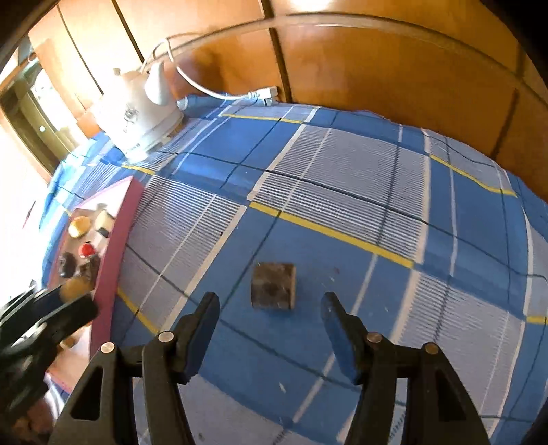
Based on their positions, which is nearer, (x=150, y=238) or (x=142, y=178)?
(x=150, y=238)

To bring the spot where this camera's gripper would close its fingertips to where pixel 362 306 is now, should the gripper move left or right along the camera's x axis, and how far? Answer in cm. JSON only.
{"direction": "right", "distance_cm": 6.9}

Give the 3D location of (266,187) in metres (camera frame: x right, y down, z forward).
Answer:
(-0.003, -0.054, 0.217)

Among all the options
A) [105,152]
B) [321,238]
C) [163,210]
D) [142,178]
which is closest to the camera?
[321,238]

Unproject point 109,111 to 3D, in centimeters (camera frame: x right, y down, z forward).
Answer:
(-28.2, -22.5, 23.7)

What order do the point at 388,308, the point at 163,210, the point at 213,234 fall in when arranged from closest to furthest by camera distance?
the point at 388,308
the point at 213,234
the point at 163,210

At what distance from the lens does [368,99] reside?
253 millimetres

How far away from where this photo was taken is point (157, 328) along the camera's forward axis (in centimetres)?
16.3

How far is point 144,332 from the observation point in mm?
162

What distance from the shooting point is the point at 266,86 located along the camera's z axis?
316 millimetres

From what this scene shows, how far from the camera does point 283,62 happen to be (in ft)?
0.857

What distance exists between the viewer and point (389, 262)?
0.504 ft

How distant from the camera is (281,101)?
33.1 centimetres

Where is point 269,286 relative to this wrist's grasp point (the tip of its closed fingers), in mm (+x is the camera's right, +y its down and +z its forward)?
(-2, -6, 4)

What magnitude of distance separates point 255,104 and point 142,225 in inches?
11.07

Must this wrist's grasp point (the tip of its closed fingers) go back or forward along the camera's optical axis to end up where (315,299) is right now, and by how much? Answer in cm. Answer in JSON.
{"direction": "forward", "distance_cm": 2.6}

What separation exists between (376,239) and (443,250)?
0.229 feet

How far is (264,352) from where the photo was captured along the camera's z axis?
14.2cm

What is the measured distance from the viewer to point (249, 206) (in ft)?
0.687

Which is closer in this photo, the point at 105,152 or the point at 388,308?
the point at 388,308

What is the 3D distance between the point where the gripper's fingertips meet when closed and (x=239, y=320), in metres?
0.047

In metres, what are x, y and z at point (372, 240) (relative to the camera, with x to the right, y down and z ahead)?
(0.088, 0.001, 0.166)

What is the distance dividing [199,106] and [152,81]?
0.163 metres

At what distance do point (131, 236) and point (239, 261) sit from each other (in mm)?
157

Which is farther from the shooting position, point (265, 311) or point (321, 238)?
point (321, 238)

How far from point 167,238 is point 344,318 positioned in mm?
194

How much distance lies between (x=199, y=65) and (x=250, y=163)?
0.309m
